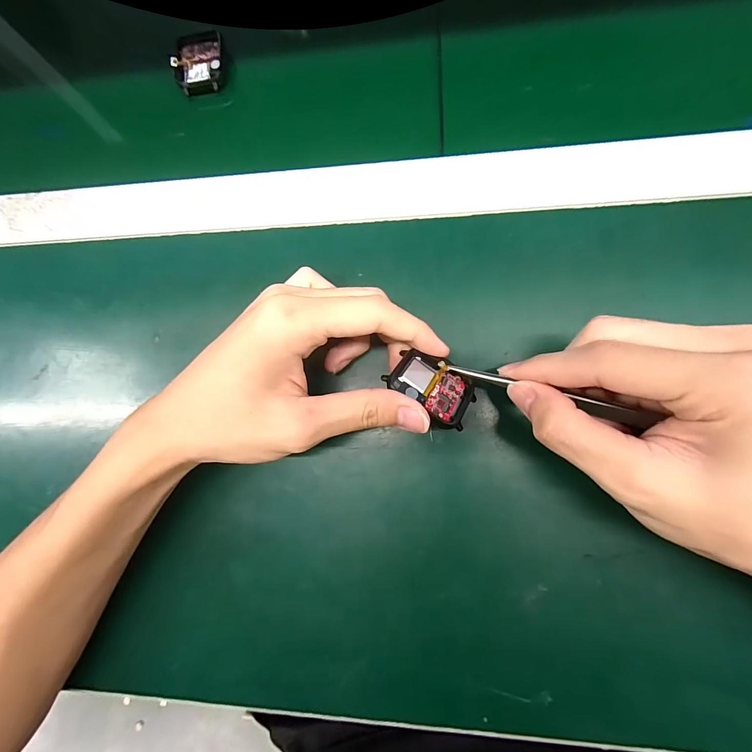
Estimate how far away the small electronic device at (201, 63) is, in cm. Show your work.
Edges: (198, 32), (198, 95)
Real size ≈ 4.6 cm
Size in pixels = 95 − 32 = 63 px
Focal length ≈ 360 px
Distance from the camera = focal length × real size ÷ size in pixels = 360 × 4.6 ÷ 63 = 26.3 cm
